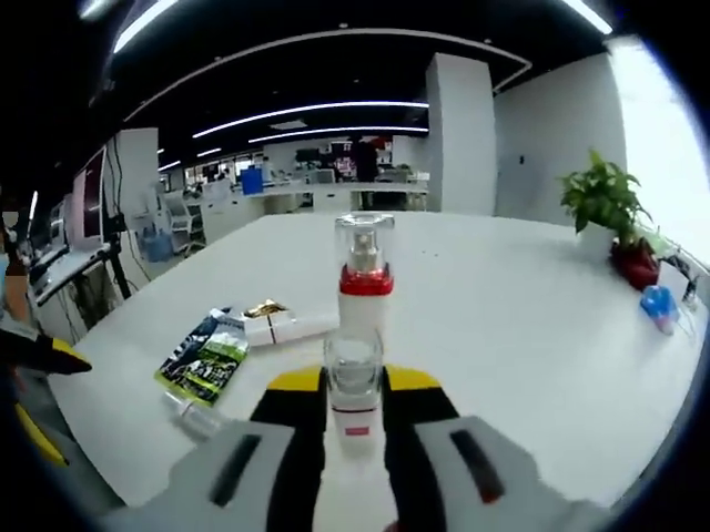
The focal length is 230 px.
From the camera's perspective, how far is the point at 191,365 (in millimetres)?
217

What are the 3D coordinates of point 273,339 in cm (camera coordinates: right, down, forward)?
(-9.6, 9.1, 26.1)

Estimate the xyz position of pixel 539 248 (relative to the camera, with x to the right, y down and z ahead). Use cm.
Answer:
(59.9, -5.2, 57.1)

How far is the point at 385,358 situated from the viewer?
24.8 cm

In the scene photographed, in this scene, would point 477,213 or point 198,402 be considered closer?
point 198,402

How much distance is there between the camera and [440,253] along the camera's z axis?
0.55 m

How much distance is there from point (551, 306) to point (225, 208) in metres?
2.95

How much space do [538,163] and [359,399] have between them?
308.8 cm

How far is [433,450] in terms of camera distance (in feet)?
0.15

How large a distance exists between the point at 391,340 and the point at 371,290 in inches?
5.87

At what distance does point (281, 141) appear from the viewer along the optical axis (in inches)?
194.10

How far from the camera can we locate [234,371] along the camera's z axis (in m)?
0.22

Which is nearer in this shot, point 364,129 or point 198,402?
point 198,402

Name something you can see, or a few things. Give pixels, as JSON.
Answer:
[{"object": "potted plant", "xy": [605, 211]}]

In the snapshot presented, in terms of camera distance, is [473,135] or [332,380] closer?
[332,380]

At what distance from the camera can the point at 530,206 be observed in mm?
2212

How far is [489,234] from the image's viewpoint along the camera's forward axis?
70.7 centimetres

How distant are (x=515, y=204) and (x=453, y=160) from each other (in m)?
1.15
